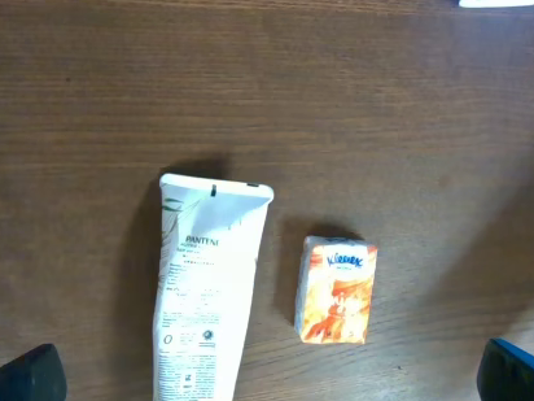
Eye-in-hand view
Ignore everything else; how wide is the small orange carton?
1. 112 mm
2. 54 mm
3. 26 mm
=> 2. 54 mm
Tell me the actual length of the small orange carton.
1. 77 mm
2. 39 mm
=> 1. 77 mm
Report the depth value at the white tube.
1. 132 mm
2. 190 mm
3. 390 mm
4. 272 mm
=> 4. 272 mm
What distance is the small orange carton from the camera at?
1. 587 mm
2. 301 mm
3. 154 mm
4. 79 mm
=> 2. 301 mm
